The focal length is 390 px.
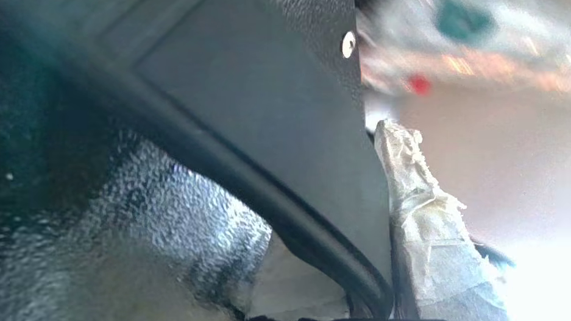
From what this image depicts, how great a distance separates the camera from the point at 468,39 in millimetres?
528

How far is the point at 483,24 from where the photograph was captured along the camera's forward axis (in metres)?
0.521

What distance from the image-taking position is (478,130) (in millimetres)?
670

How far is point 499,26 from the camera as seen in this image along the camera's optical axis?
1.721 feet

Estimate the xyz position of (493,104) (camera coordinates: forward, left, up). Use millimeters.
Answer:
(648, -369, 100)

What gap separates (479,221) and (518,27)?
1.151 ft

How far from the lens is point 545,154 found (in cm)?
62.9

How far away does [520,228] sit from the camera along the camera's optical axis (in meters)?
0.656

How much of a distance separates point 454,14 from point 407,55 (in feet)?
0.278

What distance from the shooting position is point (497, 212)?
67.0cm

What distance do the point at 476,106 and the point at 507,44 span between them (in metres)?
0.149

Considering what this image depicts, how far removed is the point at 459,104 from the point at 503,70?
4.67 inches

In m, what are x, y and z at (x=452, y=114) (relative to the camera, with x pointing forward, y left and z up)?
(0.686, -0.310, 0.085)

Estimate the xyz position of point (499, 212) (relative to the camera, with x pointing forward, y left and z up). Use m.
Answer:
(0.669, -0.391, -0.095)

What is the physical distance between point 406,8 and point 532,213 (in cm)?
42.4

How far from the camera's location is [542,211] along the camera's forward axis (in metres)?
0.637

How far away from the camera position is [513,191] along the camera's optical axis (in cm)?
65.5

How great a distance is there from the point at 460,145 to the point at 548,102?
0.533 ft
